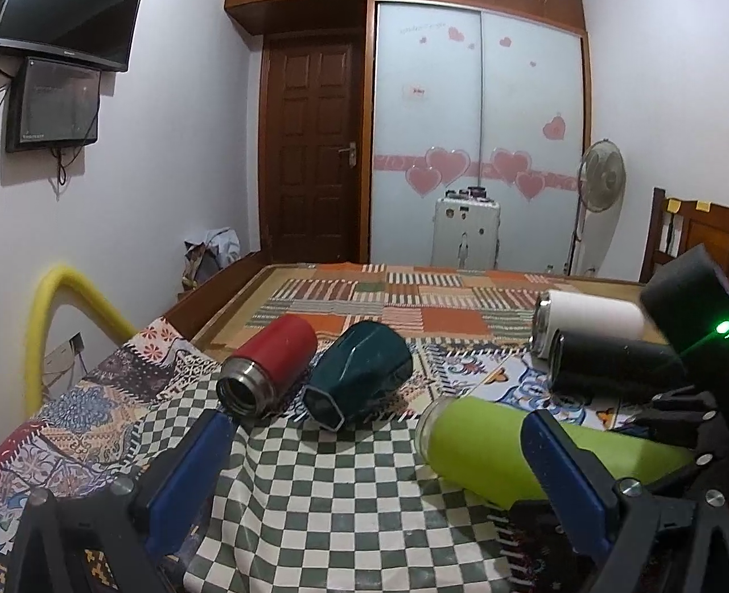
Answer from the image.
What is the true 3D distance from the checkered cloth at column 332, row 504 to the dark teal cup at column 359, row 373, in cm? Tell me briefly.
Straight line: 10.4cm.
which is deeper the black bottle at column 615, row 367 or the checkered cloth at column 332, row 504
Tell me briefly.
Looks like the black bottle.
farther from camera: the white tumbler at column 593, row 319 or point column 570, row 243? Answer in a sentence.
Point column 570, row 243 is further away.
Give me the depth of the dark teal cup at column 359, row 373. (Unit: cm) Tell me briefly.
26.8cm.
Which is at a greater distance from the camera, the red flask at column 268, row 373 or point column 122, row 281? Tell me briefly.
Point column 122, row 281, by depth.
